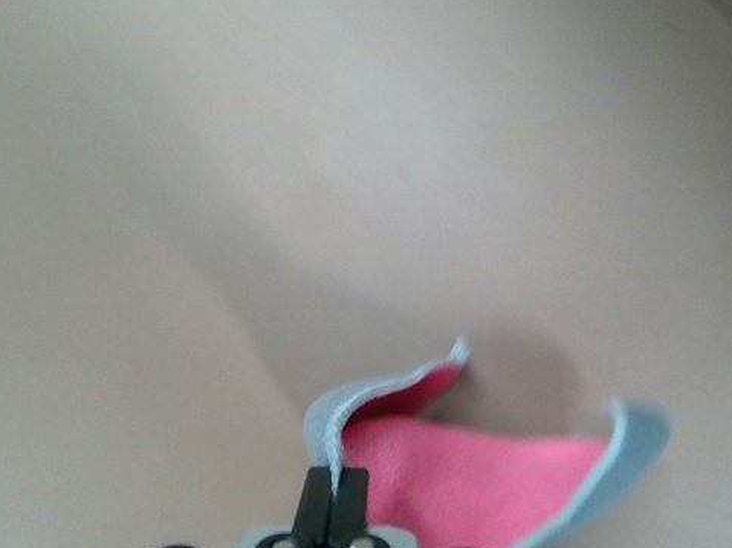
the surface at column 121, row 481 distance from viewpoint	39.4 centimeters
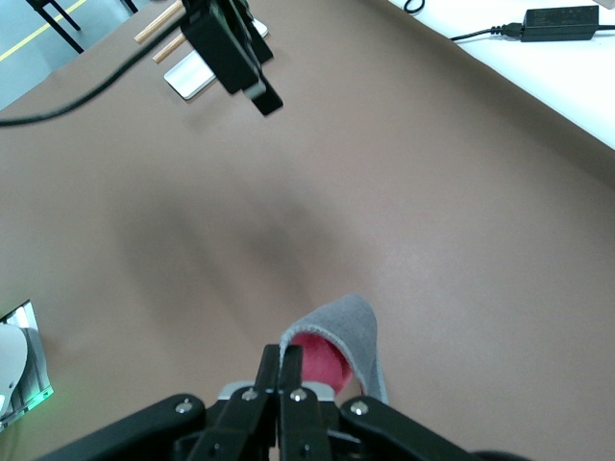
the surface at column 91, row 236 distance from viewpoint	72.1 centimeters
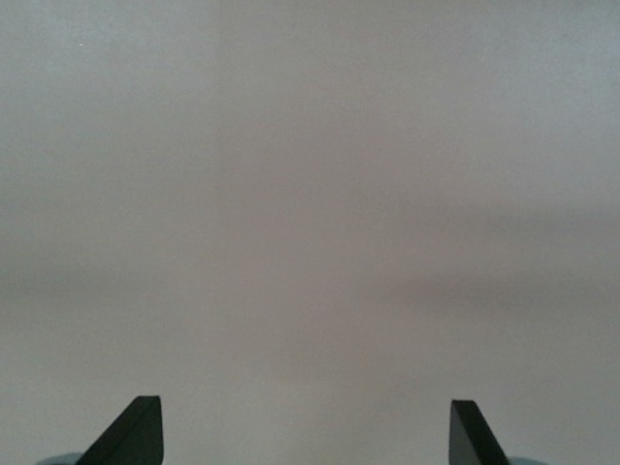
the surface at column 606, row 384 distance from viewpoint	64.2 centimeters
